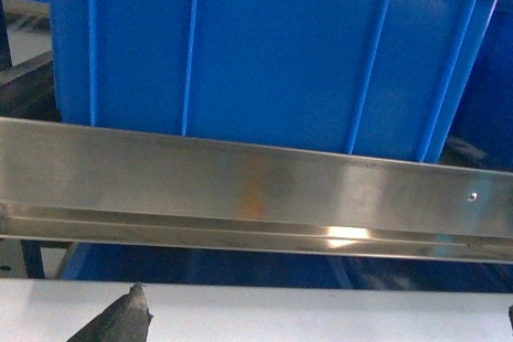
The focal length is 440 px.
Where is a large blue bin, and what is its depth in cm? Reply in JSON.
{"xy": [327, 43], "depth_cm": 32.2}
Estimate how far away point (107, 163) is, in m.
0.331
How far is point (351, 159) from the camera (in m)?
0.364
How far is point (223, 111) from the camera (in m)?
0.335
